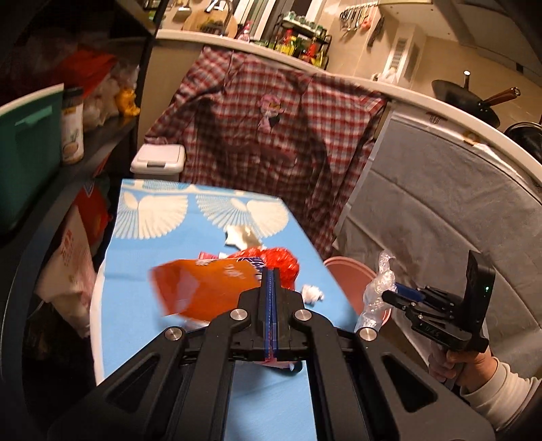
Input: 200 millimetres: is point (402, 151) farther than that from the camera?
Output: Yes.
Input: Please tell me the depth of point (395, 166) as seen from the camera.
Output: 555 millimetres.
Input: Tell me the distance between point (293, 81) and point (397, 225).
Output: 622 millimetres.
Input: What's the camera depth reading for point (263, 89)?
Output: 694 millimetres.
